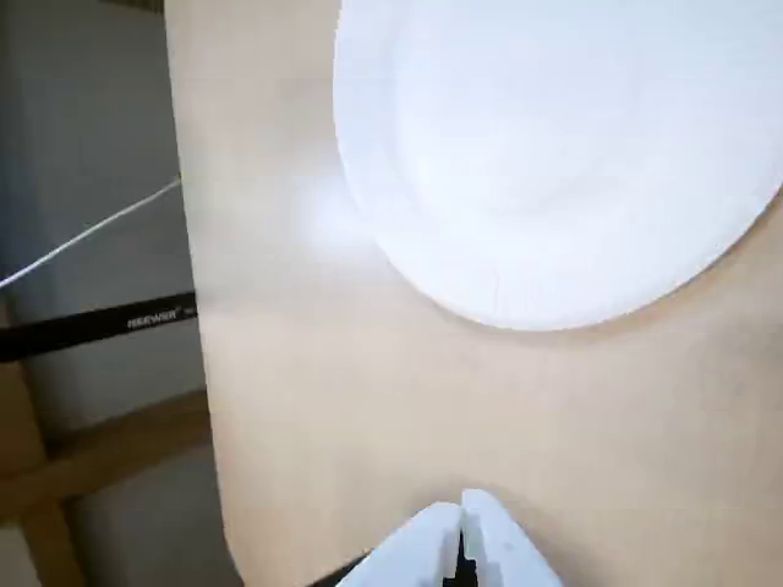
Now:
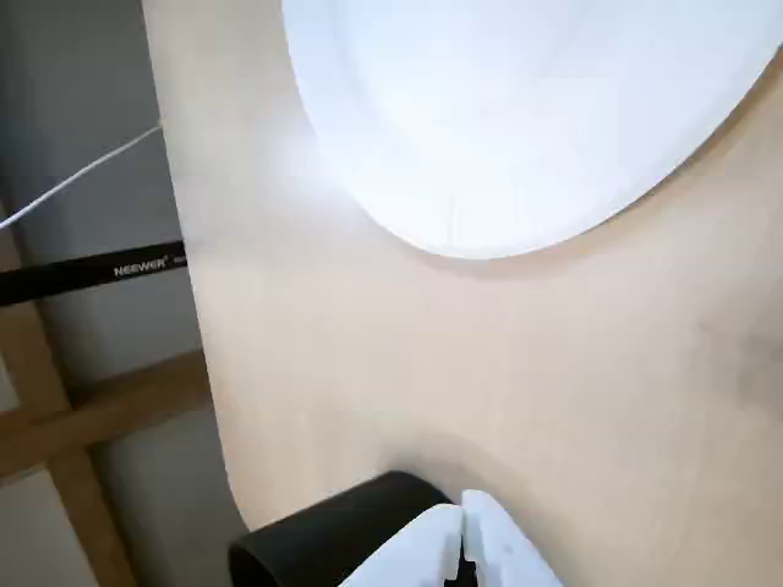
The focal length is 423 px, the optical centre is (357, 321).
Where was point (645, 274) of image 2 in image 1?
[668, 353]
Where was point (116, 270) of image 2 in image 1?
[130, 322]
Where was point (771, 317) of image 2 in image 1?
[774, 392]
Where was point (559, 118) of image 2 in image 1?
[591, 222]
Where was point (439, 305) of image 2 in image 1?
[473, 369]
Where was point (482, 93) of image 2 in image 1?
[518, 195]
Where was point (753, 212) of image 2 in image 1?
[757, 308]
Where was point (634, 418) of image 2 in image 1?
[661, 476]
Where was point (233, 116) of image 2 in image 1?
[263, 188]
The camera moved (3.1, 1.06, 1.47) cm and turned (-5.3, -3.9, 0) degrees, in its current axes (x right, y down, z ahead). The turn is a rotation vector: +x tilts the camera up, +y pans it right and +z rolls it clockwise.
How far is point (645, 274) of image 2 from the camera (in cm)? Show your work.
Match in image 1: (668, 353)
Lens distortion: small
Without the rotation = (668, 353) rotated by (5.3, 3.9, 0) degrees = (714, 314)
Disparity in x = 714 - 645 = 69 px
Pixels from centre = 714 - 357 = 357 px
Depth = (focal length × move right - pixels from centre × move ahead) / disparity = (423 × 3.1 - 357 × 1.47) / 69 = (1311.3 - 524.79) / 69 = 786.51 / 69 = 11.4 cm
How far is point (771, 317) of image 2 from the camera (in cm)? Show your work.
Match in image 1: (774, 392)
Lens distortion: small
Without the rotation = (774, 392) rotated by (5.3, 3.9, 0) degrees = (829, 356)
Disparity in x = 829 - 771 = 58 px
Pixels from centre = 829 - 357 = 472 px
Depth = (focal length × move right - pixels from centre × move ahead) / disparity = (423 × 3.1 - 472 × 1.47) / 58 = (1311.3 - 693.84) / 58 = 617.46 / 58 = 10.6 cm
